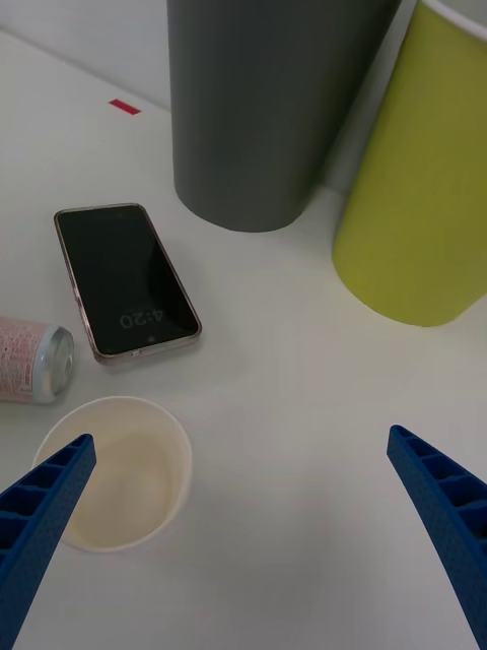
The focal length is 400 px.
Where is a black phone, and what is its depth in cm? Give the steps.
Pixel: (124, 287)
Opposite edges: (75, 293), (171, 263)
Span in the image = √((171 - 75)² + (293 - 263)²) = 101 px
Real span ≈ 7.9 cm
Distance = focal length · real span / span in the image = 400 · 7.9 / 101 = 31.3 cm
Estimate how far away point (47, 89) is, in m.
0.539
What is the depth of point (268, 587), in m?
0.236
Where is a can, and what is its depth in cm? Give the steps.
Pixel: (29, 362)
Opposite edges: (33, 401), (37, 323)
Span in the image = √((37 - 33)² + (401 - 323)²) = 78 px
Real span ≈ 5.0 cm
Distance = focal length · real span / span in the image = 400 · 5.0 / 78 = 25.6 cm
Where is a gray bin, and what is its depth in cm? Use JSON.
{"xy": [254, 109], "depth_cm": 31.7}
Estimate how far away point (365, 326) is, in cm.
37.9
